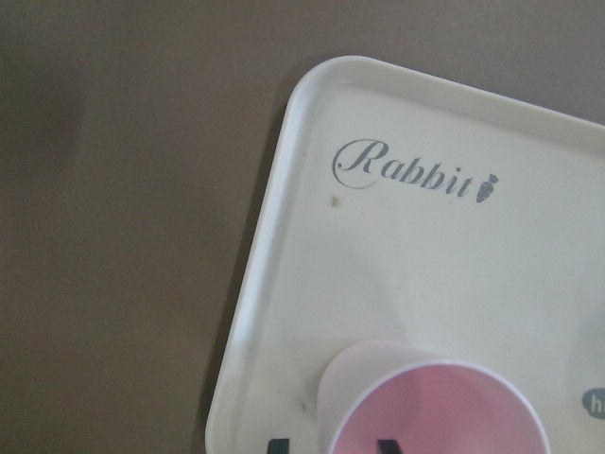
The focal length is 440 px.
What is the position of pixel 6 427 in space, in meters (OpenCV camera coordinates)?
(-0.140, 0.094, 0.206)

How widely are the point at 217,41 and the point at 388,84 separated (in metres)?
0.090

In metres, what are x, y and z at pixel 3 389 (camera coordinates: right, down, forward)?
(-0.141, 0.075, 0.206)

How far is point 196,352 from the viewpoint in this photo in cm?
21.5

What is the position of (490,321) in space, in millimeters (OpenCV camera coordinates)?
(97, 48, 229)

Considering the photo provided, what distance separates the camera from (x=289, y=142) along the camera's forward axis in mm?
219

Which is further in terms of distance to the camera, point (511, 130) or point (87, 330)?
point (511, 130)

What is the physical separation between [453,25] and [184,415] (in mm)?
244

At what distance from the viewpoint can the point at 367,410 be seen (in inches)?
8.65

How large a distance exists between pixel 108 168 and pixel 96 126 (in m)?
0.022

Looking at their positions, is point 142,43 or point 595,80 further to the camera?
point 595,80

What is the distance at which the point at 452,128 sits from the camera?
232 mm

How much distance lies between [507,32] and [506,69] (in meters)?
0.021

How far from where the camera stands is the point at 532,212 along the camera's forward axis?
23.4 cm

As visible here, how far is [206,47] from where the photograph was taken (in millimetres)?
223

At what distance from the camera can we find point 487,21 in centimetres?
23.8

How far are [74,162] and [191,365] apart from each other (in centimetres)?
11.4

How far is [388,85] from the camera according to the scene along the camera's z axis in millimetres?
227

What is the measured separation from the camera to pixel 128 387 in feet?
0.695

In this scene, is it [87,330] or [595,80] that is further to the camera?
[595,80]

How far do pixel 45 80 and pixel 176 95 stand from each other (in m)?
0.063
